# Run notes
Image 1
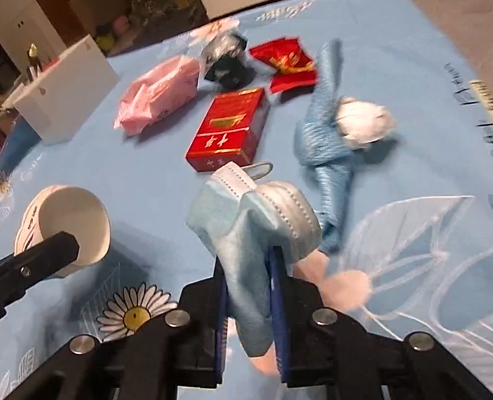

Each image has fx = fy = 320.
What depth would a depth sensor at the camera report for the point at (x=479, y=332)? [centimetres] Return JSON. {"result_cm": 12.0}
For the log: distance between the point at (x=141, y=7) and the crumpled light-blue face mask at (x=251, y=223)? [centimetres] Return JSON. {"result_cm": 223.7}
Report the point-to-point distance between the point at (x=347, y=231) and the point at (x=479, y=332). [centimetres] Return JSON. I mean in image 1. {"result_cm": 10.4}
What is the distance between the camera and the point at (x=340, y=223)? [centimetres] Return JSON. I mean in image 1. {"result_cm": 19.2}
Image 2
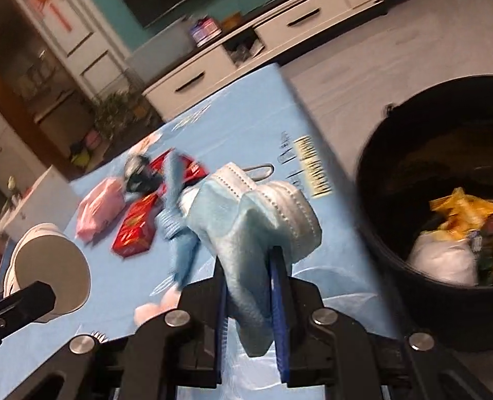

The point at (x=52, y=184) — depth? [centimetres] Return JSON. {"result_cm": 65.4}
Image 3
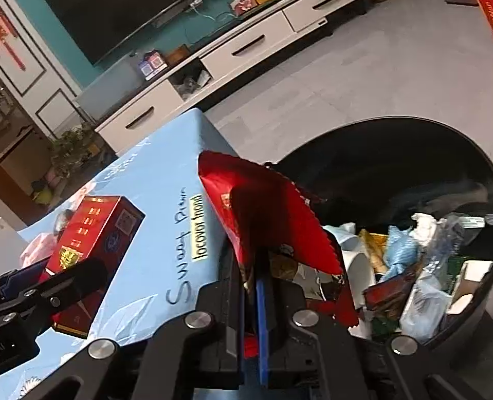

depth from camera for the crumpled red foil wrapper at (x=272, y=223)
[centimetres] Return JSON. {"result_cm": 10.9}
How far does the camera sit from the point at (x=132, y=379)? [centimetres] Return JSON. {"result_cm": 6.6}
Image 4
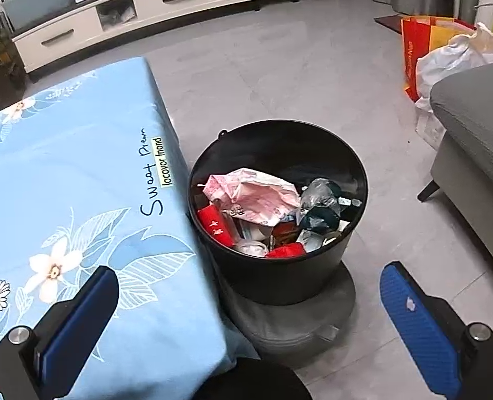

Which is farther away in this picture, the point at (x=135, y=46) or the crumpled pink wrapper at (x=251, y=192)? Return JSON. {"result": "point at (x=135, y=46)"}
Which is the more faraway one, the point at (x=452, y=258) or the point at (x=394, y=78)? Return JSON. {"result": "point at (x=394, y=78)"}
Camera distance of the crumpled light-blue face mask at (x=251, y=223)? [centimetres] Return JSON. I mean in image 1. {"result_cm": 11.0}
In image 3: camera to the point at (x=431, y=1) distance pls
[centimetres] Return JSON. {"result_cm": 143.4}
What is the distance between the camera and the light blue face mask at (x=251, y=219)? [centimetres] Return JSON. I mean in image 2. {"result_cm": 11.3}
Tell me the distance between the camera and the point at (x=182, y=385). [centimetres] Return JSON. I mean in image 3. {"result_cm": 5.9}
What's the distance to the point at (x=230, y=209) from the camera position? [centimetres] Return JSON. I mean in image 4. {"result_cm": 39.3}
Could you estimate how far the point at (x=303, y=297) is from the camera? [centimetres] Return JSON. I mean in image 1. {"result_cm": 8.9}
